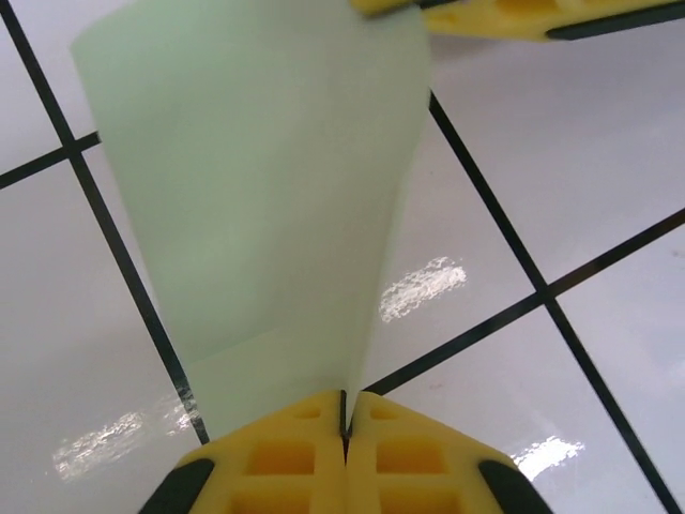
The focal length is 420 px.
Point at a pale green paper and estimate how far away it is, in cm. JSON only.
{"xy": [260, 122], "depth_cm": 12.4}
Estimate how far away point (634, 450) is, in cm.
11.4
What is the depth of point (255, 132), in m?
0.12
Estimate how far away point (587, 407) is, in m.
0.12
